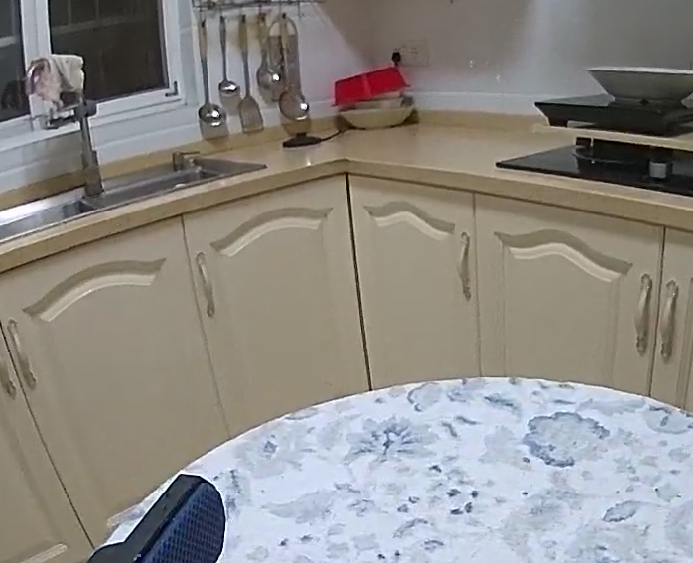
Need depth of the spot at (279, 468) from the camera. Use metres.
0.50
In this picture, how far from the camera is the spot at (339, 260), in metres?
1.48
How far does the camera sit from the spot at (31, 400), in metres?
1.09
